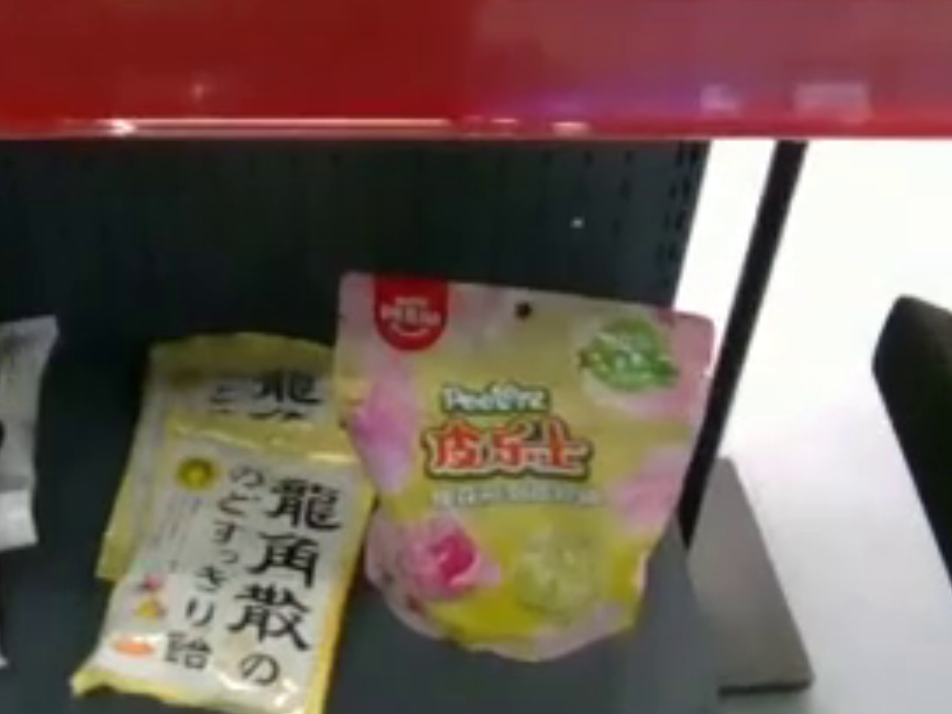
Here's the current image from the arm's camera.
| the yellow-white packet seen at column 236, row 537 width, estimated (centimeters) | 11 |
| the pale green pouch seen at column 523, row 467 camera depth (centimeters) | 55 |
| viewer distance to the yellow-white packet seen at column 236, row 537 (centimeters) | 64 |
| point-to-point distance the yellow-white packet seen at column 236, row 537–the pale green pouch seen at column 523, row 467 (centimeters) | 18 |
